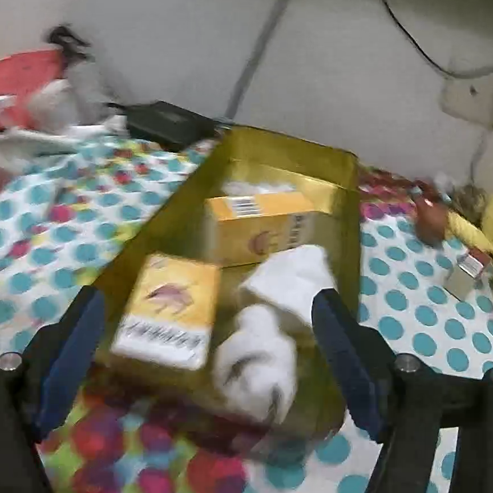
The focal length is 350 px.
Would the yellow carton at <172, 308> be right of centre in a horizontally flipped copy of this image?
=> yes
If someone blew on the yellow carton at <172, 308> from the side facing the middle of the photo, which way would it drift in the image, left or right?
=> left
